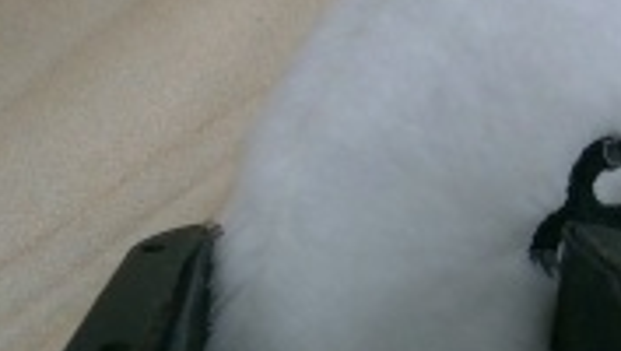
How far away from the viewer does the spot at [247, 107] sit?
The camera is separated from the spot at [247, 107] by 12.2 cm.
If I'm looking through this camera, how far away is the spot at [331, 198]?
The depth at the spot at [331, 198] is 9.6 cm.
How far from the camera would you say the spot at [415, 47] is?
The spot at [415, 47] is at a depth of 10.1 cm.
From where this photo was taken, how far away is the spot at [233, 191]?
From the lens, the spot at [233, 191] is about 10.4 cm away.
